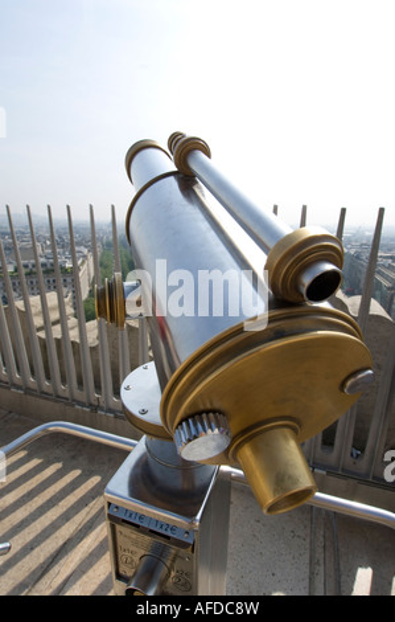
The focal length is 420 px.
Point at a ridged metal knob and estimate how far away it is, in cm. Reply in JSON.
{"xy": [202, 437], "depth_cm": 40.8}
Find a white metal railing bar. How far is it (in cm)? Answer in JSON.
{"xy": [363, 324], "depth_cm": 142.1}
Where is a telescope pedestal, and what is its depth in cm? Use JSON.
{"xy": [167, 524], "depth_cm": 57.3}
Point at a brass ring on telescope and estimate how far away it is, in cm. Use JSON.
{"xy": [270, 375], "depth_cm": 41.0}
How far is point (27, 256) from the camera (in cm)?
193.1
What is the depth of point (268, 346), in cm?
38.5
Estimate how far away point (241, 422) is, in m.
0.445
